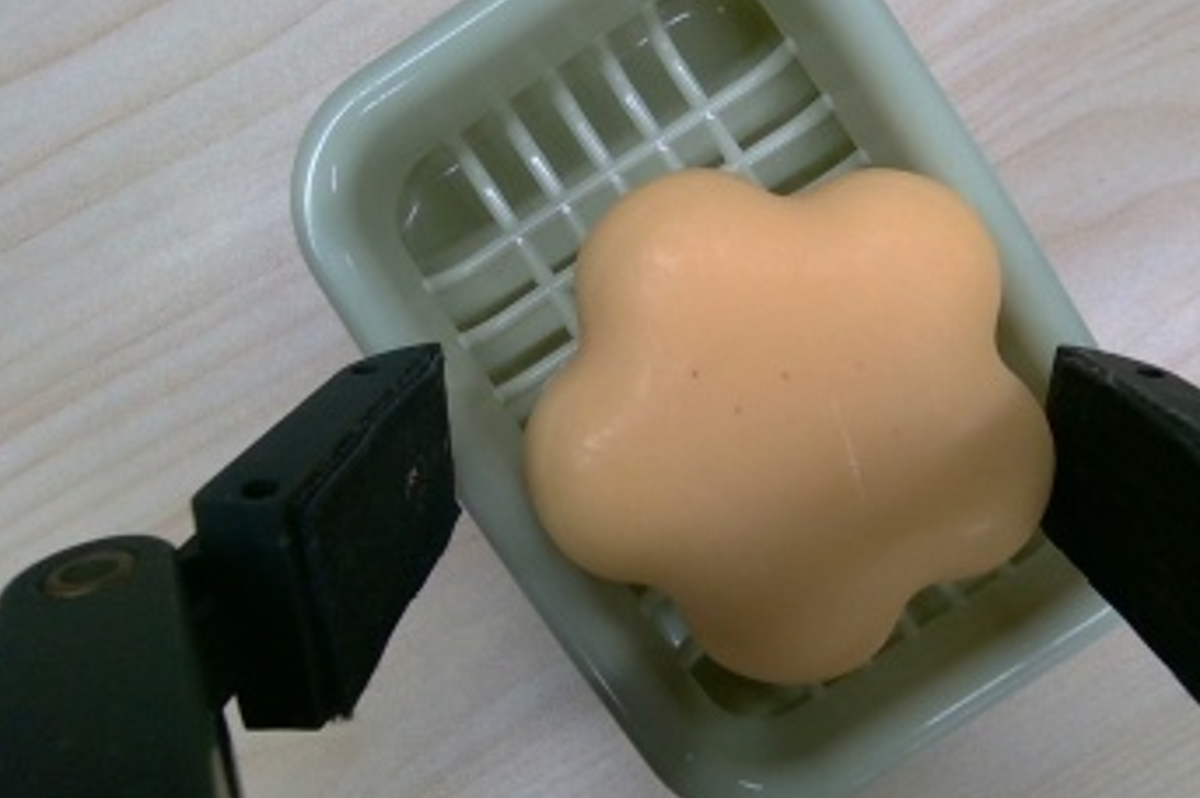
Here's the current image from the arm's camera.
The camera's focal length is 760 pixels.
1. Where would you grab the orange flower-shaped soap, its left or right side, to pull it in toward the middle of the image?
left
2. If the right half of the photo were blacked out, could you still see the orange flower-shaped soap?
no
